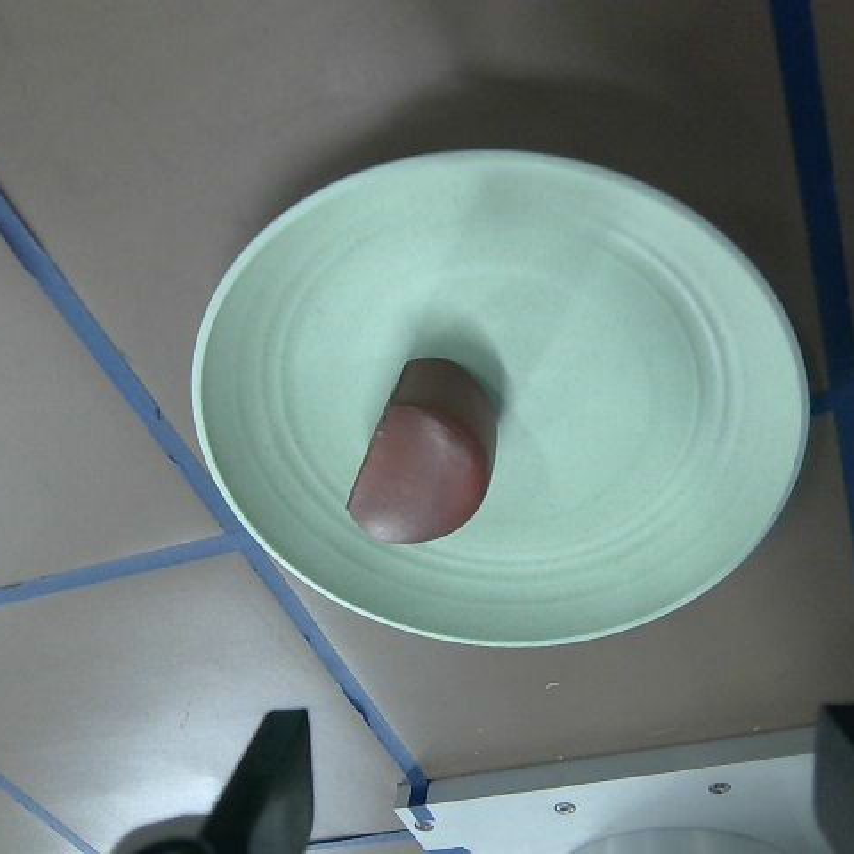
1. Relative move from jaws to the pale green plate at pixel [634, 346]?
Right 0.033 m, then up 0.073 m, then forward 0.116 m
